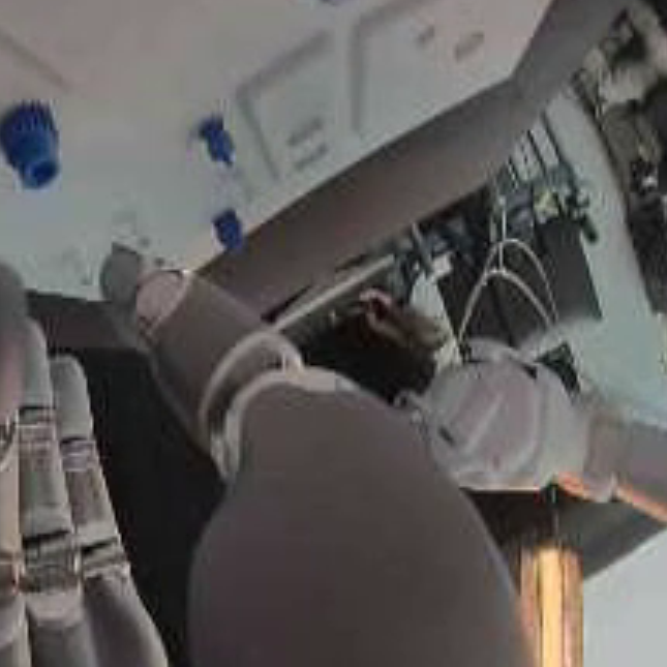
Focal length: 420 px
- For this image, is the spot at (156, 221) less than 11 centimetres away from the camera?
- No.
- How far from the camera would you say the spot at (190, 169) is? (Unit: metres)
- The spot at (190, 169) sits about 0.236 metres away.
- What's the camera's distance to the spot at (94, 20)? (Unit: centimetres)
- I'd say 11.5 centimetres.
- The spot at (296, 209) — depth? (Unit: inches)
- 15.6 inches, roughly.
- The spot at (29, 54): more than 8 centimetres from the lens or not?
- Yes.
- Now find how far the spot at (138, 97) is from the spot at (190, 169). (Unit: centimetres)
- roughly 7.4 centimetres
